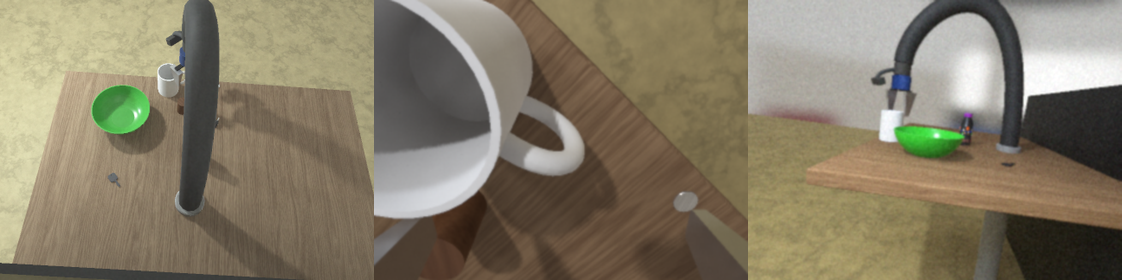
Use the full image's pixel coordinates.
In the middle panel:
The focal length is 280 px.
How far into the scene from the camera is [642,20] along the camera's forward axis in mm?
740

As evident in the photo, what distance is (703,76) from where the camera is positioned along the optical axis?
79.5cm

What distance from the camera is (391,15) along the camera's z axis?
0.426ft

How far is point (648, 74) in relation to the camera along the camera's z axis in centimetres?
79.6

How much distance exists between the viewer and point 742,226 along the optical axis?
22.3 cm

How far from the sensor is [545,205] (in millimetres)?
216

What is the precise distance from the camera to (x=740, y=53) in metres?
0.769

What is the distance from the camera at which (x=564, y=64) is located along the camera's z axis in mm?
172

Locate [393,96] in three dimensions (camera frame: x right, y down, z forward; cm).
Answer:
(-8.7, -2.3, 15.0)

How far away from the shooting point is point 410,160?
129mm
